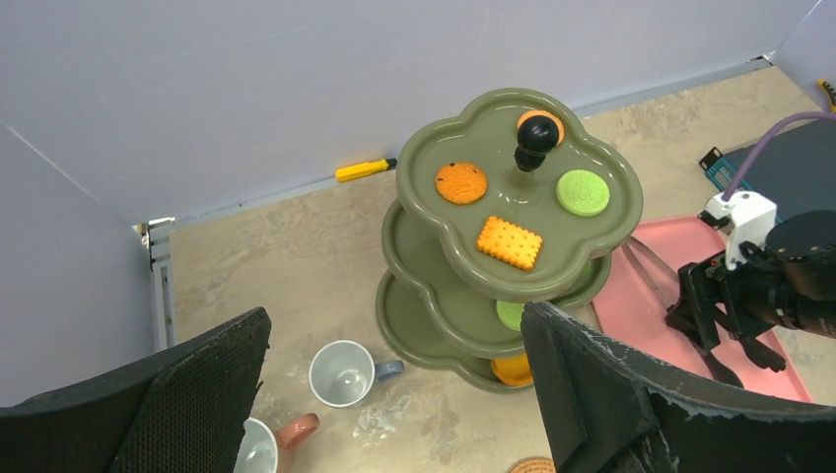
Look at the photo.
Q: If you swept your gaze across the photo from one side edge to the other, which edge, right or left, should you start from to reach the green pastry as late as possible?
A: Left
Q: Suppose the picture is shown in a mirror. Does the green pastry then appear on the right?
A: No
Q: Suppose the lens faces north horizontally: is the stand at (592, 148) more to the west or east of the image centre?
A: East
